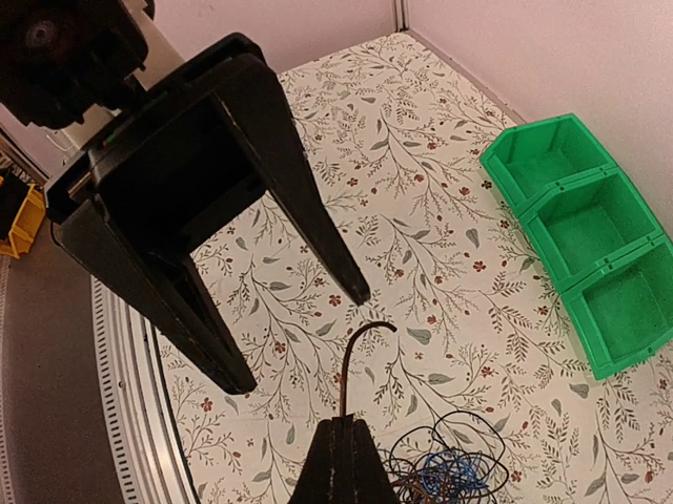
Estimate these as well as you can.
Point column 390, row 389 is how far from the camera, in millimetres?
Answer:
Point column 390, row 389 sits 407 mm from the camera.
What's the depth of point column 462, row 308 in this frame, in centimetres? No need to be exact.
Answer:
The distance between the lens and point column 462, row 308 is 44 cm.
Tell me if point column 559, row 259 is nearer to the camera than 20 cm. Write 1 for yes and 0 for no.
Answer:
0
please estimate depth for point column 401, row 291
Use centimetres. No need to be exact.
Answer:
The range from the camera to point column 401, row 291 is 46 cm.
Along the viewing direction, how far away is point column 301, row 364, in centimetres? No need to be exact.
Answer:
The depth of point column 301, row 364 is 44 cm.
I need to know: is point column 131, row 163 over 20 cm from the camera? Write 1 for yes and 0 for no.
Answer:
0
